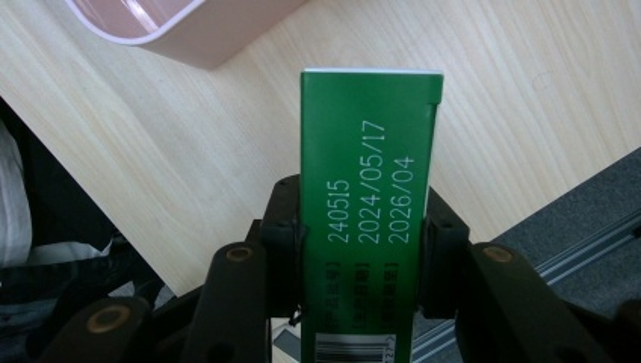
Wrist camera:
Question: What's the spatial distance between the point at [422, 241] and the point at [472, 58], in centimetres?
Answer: Approximately 26.0 cm.

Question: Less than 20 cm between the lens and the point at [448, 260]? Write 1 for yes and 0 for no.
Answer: 1

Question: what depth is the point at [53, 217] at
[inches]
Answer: Depth: 13.6 in.

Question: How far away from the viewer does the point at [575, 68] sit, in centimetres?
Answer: Maybe 28.7 cm.

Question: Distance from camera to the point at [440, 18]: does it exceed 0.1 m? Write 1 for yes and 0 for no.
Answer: 1

